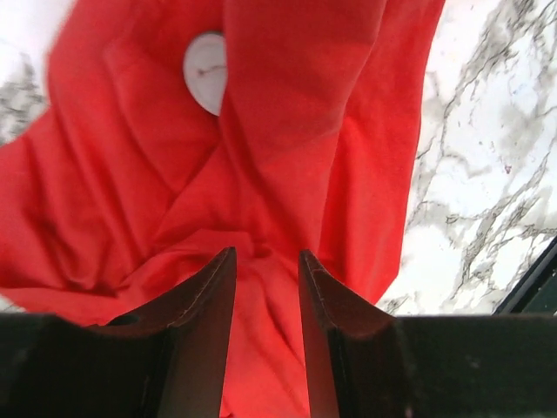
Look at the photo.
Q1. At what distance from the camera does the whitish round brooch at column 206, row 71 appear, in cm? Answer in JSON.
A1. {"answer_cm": 18.0}

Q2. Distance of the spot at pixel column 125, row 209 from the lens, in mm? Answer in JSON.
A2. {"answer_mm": 192}

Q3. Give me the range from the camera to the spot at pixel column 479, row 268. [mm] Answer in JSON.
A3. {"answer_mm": 320}

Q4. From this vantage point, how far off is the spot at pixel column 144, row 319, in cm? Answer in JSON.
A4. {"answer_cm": 7.4}

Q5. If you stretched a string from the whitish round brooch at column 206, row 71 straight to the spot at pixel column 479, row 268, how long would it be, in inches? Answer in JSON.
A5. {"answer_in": 11.6}

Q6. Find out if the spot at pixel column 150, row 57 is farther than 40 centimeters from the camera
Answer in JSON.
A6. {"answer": false}

